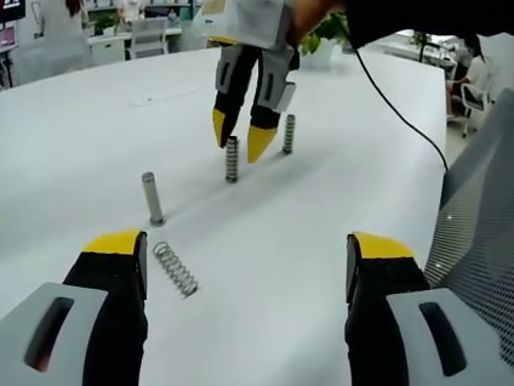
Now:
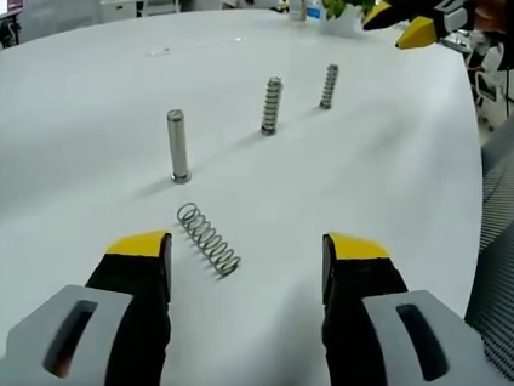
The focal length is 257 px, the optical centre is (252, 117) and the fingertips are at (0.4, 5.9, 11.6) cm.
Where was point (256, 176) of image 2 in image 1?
[218, 220]
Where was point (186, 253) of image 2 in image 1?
[160, 279]
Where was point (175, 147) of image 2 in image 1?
[150, 200]
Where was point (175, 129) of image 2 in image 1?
[149, 187]
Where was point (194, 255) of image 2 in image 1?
[166, 281]
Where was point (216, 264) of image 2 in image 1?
[181, 286]
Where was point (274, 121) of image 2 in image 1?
[236, 172]
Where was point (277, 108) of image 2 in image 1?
[237, 160]
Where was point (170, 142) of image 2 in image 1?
[146, 196]
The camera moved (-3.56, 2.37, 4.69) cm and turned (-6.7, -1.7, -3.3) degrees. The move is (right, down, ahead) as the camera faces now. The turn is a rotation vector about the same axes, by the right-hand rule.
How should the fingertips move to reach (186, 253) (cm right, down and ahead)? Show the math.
In image 1: (160, 279)
Lens distortion: too large to triangulate
Depth by eye ≈ 13.8 cm
Right of the camera ≈ -4.0 cm
Down from the camera ≈ 8.3 cm
From the fingertips = (right, down, depth) − fingertips = (-4.0, 8.3, 13.8) − (0.4, 5.9, 11.6) = (-4.4, 2.4, 2.2) cm
Between the fingers? no
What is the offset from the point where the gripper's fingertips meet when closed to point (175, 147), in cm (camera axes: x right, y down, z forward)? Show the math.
In image 1: (150, 200)
Lens distortion: too large to triangulate
Depth by eye ≈ 17.6 cm
Right of the camera ≈ -5.5 cm
Down from the camera ≈ 2.1 cm
From the fingertips = (right, down, depth) − fingertips = (-5.5, 2.1, 17.6) − (0.4, 5.9, 11.6) = (-5.9, -3.8, 6.0) cm
Between the fingers? no
